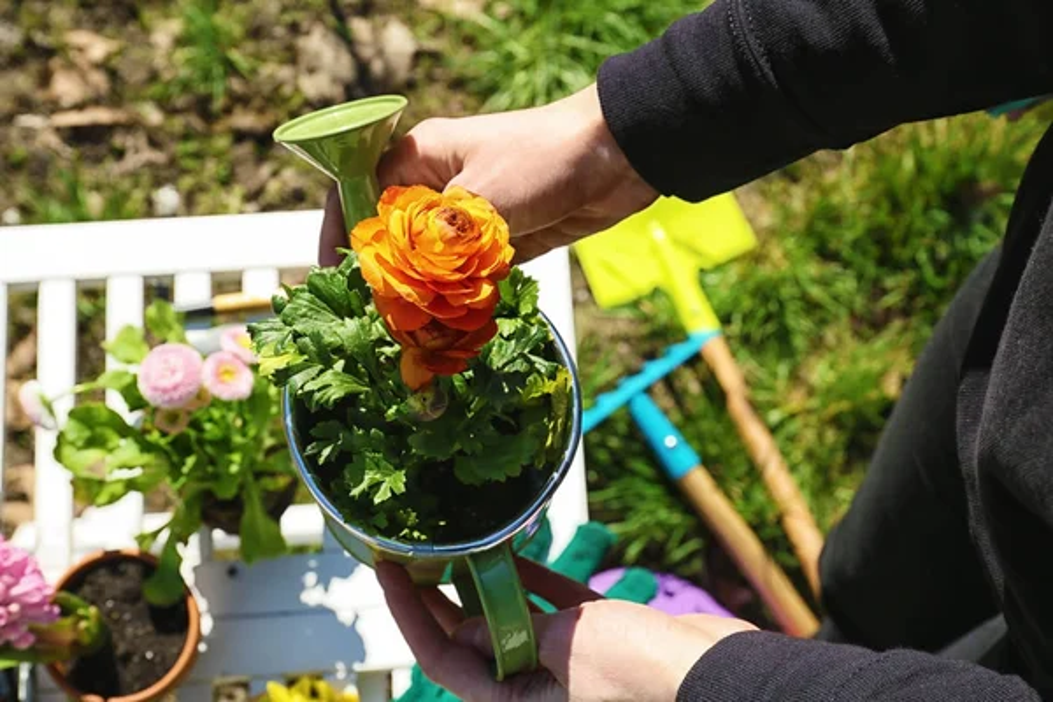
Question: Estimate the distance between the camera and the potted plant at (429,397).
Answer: about 74.9 centimetres

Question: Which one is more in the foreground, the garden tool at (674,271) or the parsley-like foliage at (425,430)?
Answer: the parsley-like foliage

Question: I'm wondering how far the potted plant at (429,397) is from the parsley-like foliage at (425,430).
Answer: about 2.9 centimetres

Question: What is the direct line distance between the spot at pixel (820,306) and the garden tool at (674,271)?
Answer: about 18.6 centimetres

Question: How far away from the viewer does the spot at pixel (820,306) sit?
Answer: about 147.7 centimetres

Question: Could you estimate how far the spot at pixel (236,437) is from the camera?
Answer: about 99.1 centimetres

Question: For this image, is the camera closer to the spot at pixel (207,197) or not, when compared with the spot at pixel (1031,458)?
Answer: no

